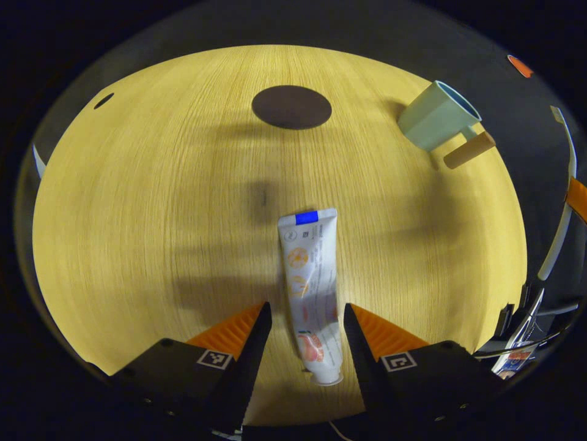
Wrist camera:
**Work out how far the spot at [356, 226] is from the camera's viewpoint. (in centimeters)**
15.5 cm

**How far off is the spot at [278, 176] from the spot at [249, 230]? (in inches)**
2.1 in

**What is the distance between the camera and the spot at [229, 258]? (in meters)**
0.135 m

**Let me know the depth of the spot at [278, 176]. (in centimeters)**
15.4 cm

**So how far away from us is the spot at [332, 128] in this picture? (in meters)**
0.173 m

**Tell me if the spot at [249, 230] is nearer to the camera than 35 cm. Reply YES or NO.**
YES

